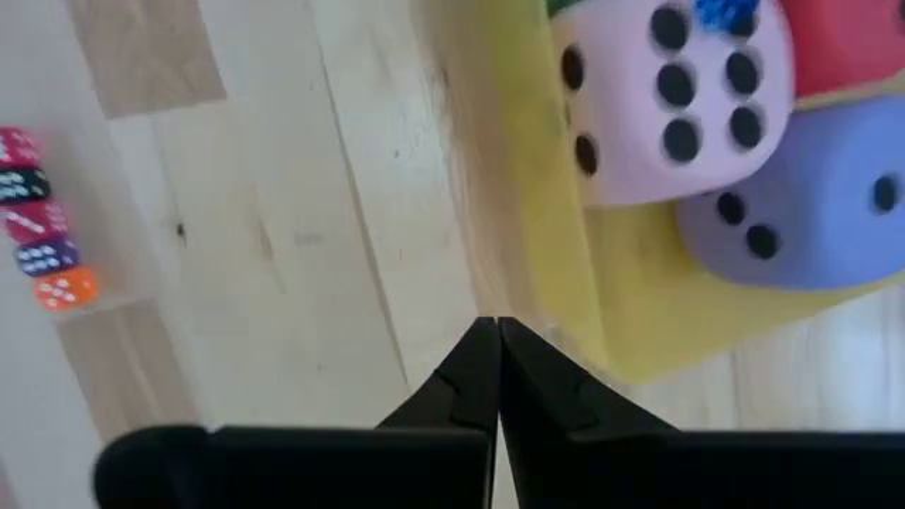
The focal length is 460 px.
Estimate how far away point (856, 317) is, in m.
0.31
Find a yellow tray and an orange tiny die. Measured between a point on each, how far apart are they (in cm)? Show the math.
Yellow tray: at (645, 311), depth ≈ 26.6 cm
Orange tiny die: at (67, 290), depth ≈ 17.6 cm
Gap across the image ≈ 25.9 cm
Depth gap = 26.6 - 17.6 = 9.0 cm
Distance = √(gap across the image² + depth gap²) = √(25.9² + 9.0²) = 27.4 cm
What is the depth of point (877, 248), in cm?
19.8
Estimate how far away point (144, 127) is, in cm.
18.9
